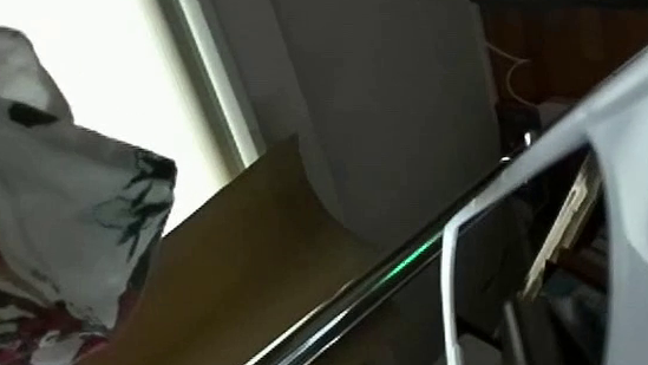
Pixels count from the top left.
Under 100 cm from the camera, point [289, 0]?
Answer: no
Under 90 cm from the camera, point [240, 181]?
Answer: no
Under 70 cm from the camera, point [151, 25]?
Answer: no
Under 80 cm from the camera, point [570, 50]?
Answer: no
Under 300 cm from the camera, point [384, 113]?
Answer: yes
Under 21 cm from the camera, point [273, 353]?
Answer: no
